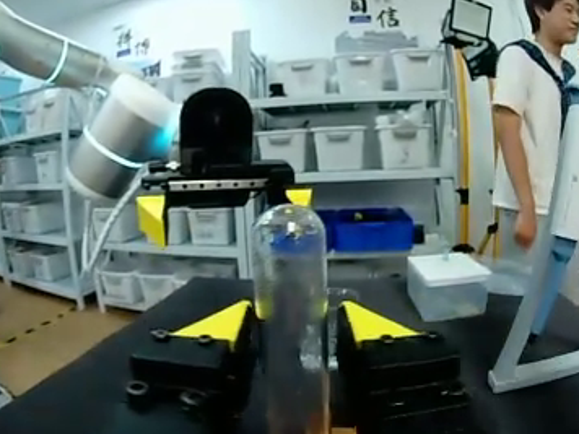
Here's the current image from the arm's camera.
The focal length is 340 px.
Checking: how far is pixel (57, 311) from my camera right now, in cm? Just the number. 213.6
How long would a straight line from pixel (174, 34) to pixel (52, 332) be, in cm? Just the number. 241.5
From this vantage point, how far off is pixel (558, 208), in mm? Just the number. 198
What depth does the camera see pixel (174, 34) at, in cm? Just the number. 238.4
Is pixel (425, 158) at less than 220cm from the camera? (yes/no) yes
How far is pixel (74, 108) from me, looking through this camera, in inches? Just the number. 84.4
